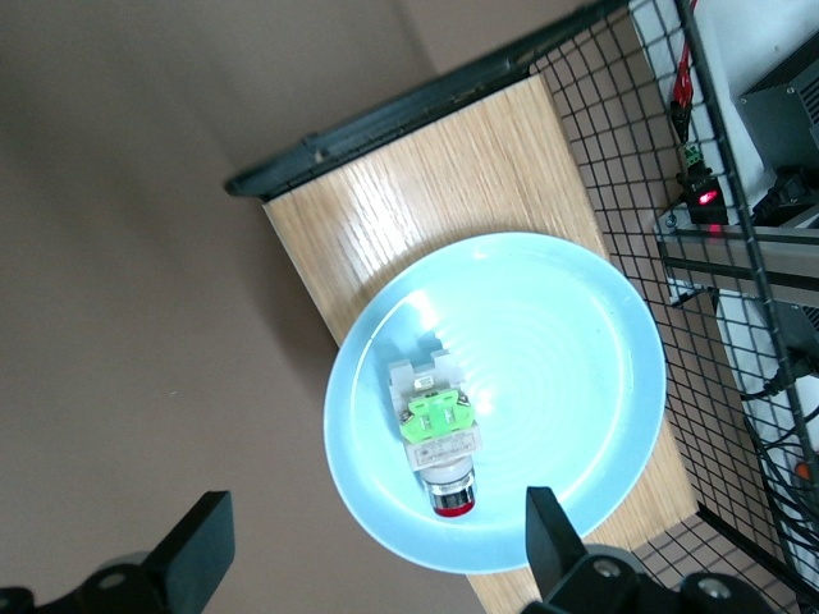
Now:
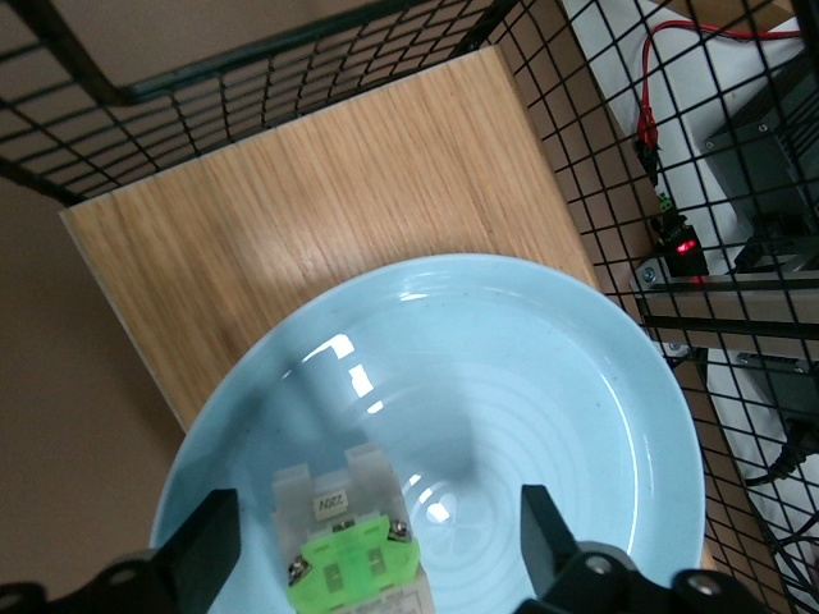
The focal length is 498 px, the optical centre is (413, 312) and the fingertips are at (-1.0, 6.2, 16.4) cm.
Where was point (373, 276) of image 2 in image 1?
[450, 248]
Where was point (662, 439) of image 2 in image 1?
[641, 357]
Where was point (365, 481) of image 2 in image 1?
[443, 371]
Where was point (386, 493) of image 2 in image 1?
[455, 378]
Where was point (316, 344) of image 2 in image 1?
[414, 288]
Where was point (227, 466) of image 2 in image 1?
[363, 358]
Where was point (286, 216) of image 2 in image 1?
[394, 204]
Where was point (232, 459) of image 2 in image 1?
[365, 355]
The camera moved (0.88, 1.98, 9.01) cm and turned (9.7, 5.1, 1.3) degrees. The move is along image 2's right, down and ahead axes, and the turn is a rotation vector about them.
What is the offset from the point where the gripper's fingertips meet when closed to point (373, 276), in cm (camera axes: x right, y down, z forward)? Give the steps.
Match in image 1: (450, 248)
Lens distortion: small
Corrected for the turn = (450, 248) rotated by (-9.7, -5.1, -1.3) degrees = (405, 332)
Shift in y = 332 - 276 = 56 px
Pixels from centre = 332 - 312 = 20 px
Depth = (focal length * move down - pixels from centre * move ahead) / shift = (498 * 1.98 - 20 * 9.01) / 56 = (986.04 - 180.2) / 56 = 805.84 / 56 = 14.4 cm
Right of the camera = (x - centre x) * depth / focal length = (373 - 413) * 14.4 / 498 = -1.2 cm
Down from the camera = (y - centre y) * depth / focal length = (276 - 312) * 14.4 / 498 = -1.0 cm
Offset = (right, down, depth) - fingertips = (-1.2, -1.0, 14.4) - (-1.0, 6.2, 16.4) = (-0.2, -7.2, -2.0) cm
If I closed now, would that point be between the fingertips? no
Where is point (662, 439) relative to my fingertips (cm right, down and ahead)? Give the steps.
Match in image 1: (641, 357)
Lens distortion: small
Corrected for the turn = (641, 357) rotated by (-9.7, -5.1, -1.3) degrees = (597, 436)
Shift in x = 597 - 662 = -65 px
Pixels from centre = 597 - 413 = 184 px
Depth = (focal length * move right - pixels from centre * move ahead) / shift = (498 * 0.88 - 184 * 9.01) / (-65) = (438.24 - 1657.84) / (-65) = -1219.6 / (-65) = 18.8 cm
Right of the camera = (x - centre x) * depth / focal length = (662 - 413) * 18.8 / 498 = 9.4 cm
Down from the camera = (y - centre y) * depth / focal length = (439 - 312) * 18.8 / 498 = 4.8 cm
Offset = (right, down, depth) - fingertips = (9.4, 4.8, 18.8) - (-1.0, 6.2, 16.4) = (10.4, -1.4, 2.4) cm
If I closed now, would that point be between the fingertips? no
